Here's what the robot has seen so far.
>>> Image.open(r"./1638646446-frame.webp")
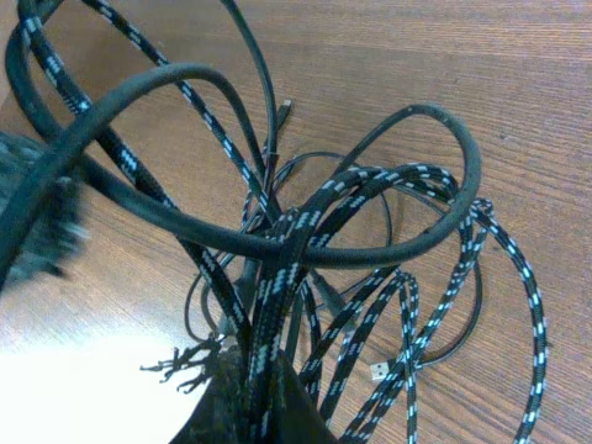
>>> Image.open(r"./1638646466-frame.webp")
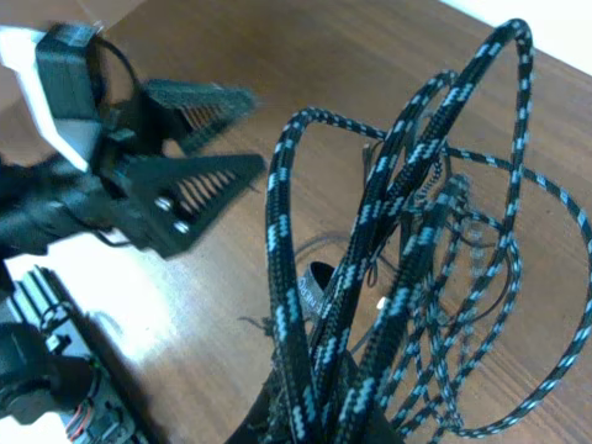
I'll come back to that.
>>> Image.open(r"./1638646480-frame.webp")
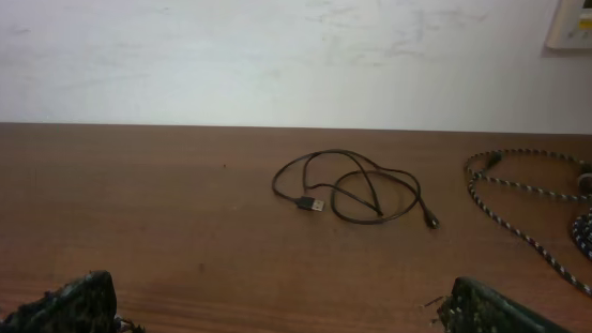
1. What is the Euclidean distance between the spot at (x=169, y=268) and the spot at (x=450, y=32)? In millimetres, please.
519 millimetres
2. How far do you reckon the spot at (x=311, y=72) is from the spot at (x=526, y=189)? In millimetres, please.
358 millimetres
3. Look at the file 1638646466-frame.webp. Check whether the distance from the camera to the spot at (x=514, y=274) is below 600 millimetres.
yes
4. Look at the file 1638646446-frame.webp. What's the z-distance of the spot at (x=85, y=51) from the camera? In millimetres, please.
638 millimetres
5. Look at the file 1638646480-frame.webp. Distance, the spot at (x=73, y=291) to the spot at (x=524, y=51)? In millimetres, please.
656 millimetres
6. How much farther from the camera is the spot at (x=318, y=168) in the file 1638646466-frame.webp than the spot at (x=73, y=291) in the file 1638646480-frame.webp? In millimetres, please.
505 millimetres
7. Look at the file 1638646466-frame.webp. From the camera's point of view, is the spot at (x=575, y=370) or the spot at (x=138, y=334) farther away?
the spot at (x=138, y=334)
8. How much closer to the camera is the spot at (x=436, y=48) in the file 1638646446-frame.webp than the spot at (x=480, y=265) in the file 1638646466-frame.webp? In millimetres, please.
114 millimetres
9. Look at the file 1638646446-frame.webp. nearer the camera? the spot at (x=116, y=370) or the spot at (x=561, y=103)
the spot at (x=561, y=103)
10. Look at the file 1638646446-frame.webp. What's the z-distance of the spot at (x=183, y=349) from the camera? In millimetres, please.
371 millimetres
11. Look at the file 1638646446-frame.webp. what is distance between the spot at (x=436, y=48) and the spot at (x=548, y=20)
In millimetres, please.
80 millimetres
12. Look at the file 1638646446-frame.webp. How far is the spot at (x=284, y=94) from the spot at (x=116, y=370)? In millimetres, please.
335 millimetres
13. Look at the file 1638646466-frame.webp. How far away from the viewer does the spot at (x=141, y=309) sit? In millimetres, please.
558 millimetres
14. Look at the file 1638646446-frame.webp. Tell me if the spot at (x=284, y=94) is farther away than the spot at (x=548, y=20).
yes
